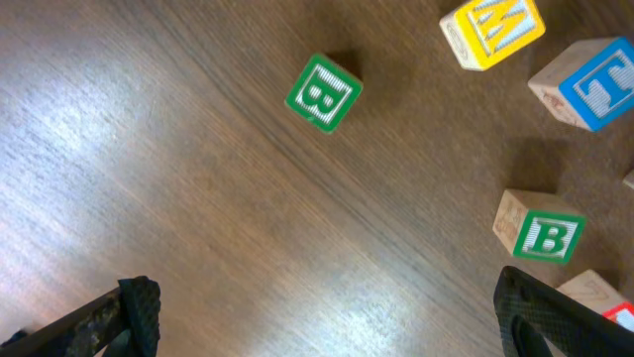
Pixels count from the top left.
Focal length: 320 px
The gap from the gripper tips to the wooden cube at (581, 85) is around 15 cm.
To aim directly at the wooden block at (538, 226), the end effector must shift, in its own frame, down.
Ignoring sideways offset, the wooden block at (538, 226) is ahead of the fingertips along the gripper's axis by 7 cm.
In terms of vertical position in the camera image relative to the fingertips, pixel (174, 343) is further down.
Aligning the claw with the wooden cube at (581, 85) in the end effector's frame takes 12 cm right and 5 cm up.
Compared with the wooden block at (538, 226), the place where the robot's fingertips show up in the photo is lower.
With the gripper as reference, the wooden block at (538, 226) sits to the right.
